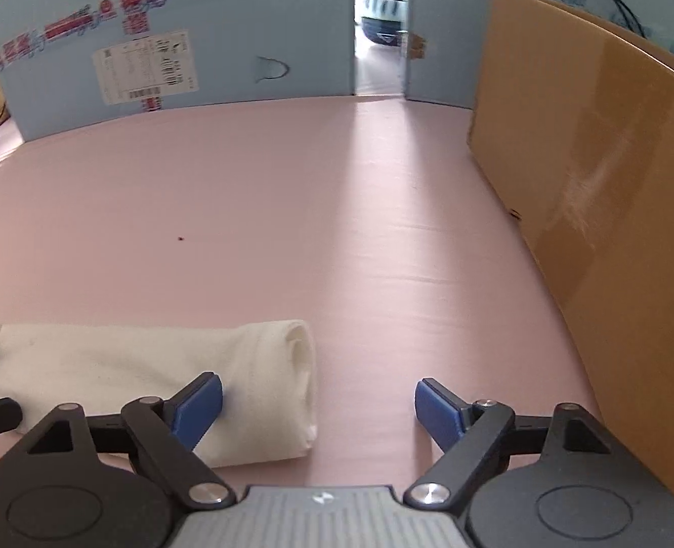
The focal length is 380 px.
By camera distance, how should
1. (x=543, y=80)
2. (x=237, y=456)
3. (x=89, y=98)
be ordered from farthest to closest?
1. (x=89, y=98)
2. (x=543, y=80)
3. (x=237, y=456)

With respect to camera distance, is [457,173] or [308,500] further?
[457,173]

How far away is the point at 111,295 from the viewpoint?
0.20 metres

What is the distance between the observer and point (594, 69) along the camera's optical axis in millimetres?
118

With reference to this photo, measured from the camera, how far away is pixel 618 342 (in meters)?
0.13

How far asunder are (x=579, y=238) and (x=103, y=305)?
0.870ft

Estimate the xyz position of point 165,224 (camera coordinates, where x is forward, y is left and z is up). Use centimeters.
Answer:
(24.2, 11.8, 3.5)

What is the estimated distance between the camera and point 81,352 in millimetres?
167

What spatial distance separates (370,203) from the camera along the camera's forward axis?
25.0 centimetres

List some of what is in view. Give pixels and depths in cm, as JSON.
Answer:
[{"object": "bag", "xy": [117, 364], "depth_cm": 16.1}, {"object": "brown cardboard sheet", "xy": [598, 212], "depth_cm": 14.0}]

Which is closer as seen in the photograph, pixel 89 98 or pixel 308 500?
pixel 308 500

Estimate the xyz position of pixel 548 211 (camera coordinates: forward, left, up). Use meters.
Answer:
(0.184, -0.117, 0.036)

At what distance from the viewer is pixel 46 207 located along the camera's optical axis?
0.886ft

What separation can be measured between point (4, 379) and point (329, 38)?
38.2 centimetres

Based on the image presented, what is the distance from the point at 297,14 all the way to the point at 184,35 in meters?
0.12

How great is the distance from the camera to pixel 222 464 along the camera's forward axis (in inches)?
4.80

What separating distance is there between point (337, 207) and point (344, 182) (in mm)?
29

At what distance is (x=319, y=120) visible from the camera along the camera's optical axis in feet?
1.08
